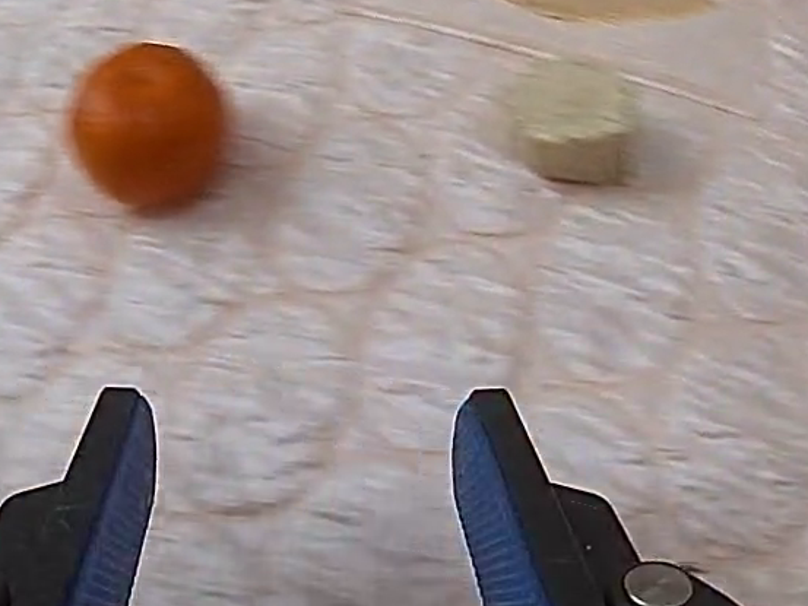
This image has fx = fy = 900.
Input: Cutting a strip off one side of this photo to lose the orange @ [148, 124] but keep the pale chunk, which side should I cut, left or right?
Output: Left
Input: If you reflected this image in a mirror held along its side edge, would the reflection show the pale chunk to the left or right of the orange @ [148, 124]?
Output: Left
